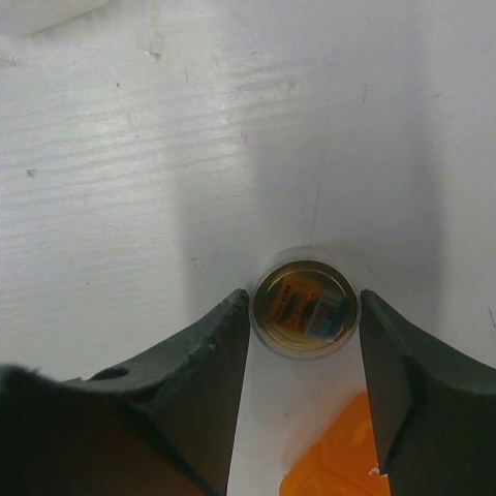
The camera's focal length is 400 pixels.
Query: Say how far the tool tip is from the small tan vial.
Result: 1.2 centimeters
